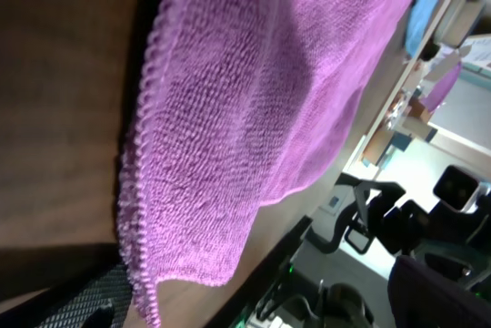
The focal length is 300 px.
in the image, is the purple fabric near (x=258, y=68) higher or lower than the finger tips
Higher

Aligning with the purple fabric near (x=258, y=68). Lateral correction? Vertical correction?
Right 0.2 cm and up 5.9 cm

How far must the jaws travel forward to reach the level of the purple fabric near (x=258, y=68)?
2.4 cm

